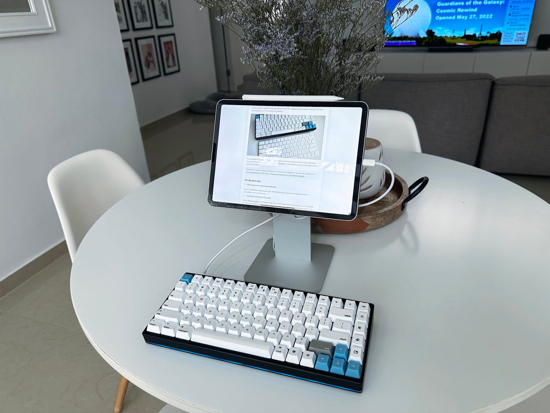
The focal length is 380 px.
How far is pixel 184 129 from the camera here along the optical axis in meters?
4.45

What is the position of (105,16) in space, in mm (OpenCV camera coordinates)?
(-1027, -1152, 2283)

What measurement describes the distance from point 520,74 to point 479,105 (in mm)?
2711

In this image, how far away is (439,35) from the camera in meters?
4.96

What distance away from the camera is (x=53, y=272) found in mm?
2080

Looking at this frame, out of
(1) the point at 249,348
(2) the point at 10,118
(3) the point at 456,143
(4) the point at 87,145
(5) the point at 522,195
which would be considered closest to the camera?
(1) the point at 249,348

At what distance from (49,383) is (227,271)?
3.72 ft

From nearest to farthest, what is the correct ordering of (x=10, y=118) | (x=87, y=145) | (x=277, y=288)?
(x=277, y=288) < (x=10, y=118) < (x=87, y=145)

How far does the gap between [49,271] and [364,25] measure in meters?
2.03

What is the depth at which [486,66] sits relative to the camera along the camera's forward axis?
4.66 metres

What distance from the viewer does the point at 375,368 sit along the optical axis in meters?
0.57

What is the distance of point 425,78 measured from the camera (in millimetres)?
2582

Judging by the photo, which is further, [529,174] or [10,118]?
[529,174]

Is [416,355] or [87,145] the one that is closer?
[416,355]

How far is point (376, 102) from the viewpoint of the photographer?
2775mm

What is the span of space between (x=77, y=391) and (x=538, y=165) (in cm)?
305

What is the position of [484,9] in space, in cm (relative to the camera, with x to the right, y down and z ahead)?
(259, -243, 466)

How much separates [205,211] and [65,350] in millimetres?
1051

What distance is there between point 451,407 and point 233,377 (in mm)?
307

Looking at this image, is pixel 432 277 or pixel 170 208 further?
pixel 170 208

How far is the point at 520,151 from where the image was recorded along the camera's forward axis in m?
2.64

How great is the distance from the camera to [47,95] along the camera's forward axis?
2.01 m

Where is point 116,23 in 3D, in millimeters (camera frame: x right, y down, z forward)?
(-999, -1153, 2375)
